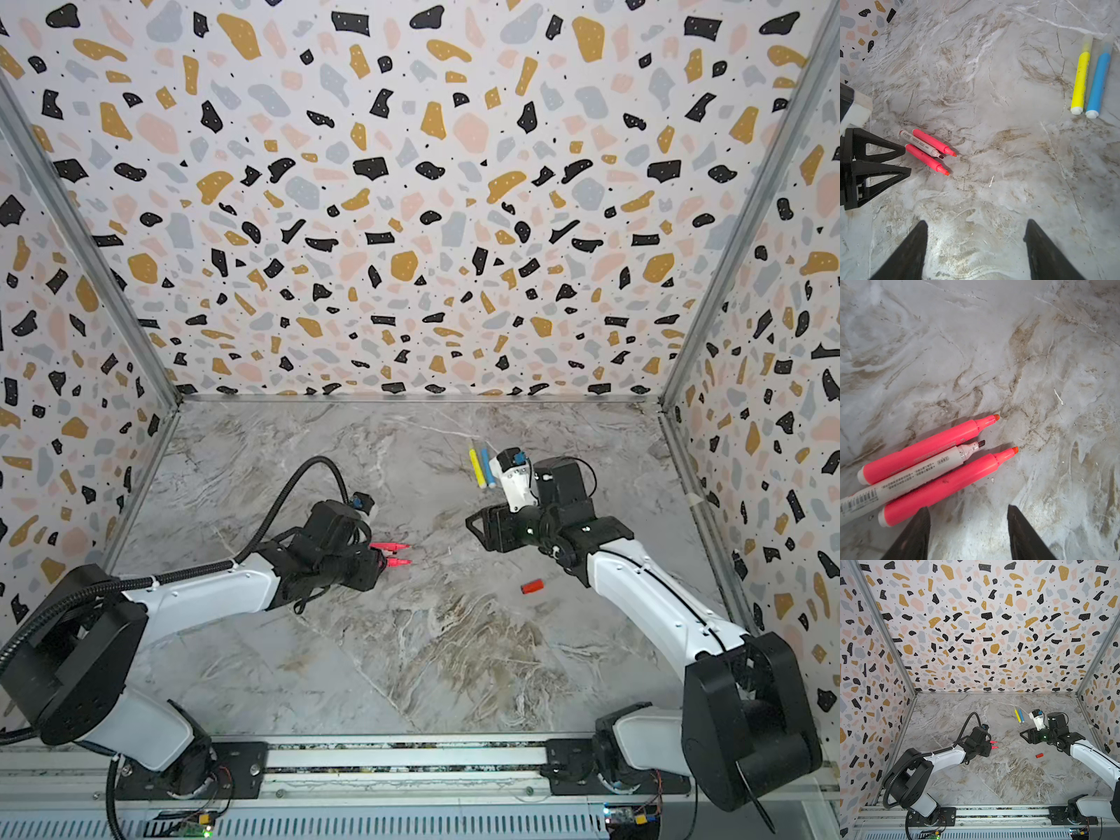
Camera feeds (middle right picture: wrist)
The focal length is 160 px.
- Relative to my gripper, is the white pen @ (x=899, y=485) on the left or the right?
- left
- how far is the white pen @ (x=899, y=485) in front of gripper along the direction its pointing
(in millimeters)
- 26 mm
